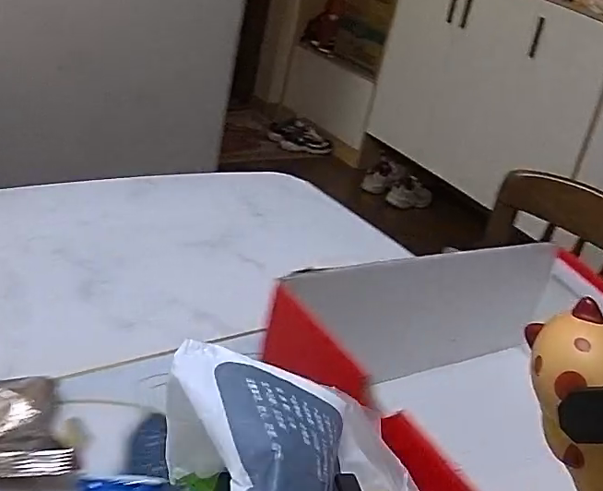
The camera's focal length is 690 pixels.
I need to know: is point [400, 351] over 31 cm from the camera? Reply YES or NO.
YES
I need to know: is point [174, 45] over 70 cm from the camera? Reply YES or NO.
YES
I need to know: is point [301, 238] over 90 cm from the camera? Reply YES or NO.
NO
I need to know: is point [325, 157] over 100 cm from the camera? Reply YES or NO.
YES
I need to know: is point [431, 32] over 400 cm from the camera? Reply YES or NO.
NO
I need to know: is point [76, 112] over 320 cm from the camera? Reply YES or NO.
NO
